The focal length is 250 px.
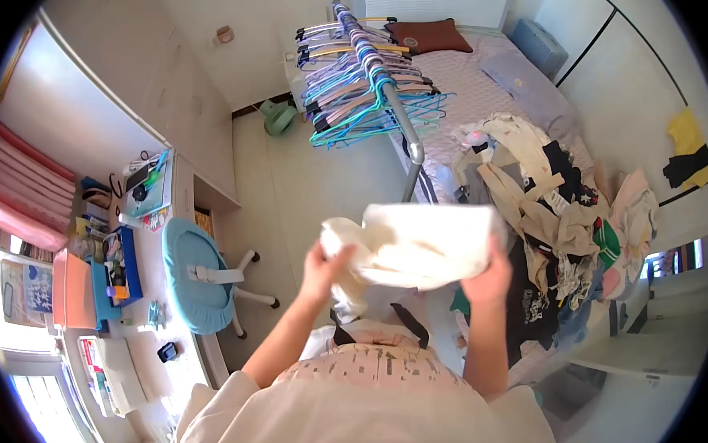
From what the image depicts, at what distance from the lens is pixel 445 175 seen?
2.989ft

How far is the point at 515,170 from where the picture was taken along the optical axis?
0.727m

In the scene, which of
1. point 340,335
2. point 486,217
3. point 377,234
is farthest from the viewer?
point 377,234

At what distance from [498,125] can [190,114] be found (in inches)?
56.71

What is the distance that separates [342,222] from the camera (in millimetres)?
552

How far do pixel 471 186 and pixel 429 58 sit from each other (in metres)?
0.770

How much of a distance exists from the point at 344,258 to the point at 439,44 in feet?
4.351

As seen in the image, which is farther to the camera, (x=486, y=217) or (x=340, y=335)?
(x=340, y=335)

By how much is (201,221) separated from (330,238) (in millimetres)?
1180

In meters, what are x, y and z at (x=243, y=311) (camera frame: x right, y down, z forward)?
(-0.644, 0.526, 1.270)

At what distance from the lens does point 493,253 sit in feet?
0.935

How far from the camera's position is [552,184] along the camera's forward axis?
0.660 m

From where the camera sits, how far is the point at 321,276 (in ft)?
1.213

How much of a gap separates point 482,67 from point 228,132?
163.4 centimetres

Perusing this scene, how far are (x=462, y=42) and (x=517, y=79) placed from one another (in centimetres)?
38.3

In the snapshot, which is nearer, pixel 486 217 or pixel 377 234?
pixel 486 217

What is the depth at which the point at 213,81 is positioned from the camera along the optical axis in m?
1.124

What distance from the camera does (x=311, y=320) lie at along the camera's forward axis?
382mm

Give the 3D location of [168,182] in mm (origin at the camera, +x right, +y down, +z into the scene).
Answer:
(-690, -141, 720)

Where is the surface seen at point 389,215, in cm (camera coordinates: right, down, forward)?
(6.5, -1.0, 45.0)

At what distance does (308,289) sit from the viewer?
37.1cm

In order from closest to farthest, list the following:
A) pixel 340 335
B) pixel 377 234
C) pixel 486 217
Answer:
pixel 486 217, pixel 340 335, pixel 377 234
